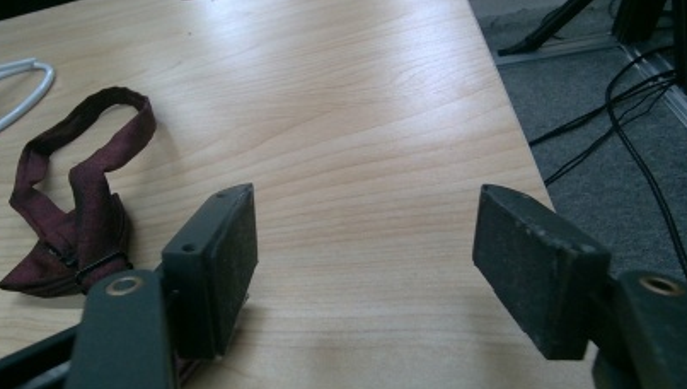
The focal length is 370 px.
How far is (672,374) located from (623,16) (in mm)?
1602

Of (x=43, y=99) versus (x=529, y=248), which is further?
(x=43, y=99)

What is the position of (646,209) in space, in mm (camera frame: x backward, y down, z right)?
(-910, 35, 739)

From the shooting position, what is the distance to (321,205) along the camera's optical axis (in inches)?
6.36

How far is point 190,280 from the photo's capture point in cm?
7.0

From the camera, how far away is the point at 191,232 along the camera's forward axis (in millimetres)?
77

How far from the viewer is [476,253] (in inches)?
4.14

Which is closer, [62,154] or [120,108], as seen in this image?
[62,154]

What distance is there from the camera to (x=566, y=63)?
1297mm

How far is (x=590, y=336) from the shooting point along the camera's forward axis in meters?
0.07

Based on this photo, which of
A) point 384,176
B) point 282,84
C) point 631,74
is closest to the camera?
point 384,176

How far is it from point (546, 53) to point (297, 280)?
151.2 cm

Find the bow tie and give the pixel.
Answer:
[75,234]

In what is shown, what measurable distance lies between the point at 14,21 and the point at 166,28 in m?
0.34

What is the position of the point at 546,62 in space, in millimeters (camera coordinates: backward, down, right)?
(-1328, -474, 727)

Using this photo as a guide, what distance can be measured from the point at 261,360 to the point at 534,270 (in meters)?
0.09

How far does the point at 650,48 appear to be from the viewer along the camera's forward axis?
4.032 ft

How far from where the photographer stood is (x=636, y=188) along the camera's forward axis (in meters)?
0.95
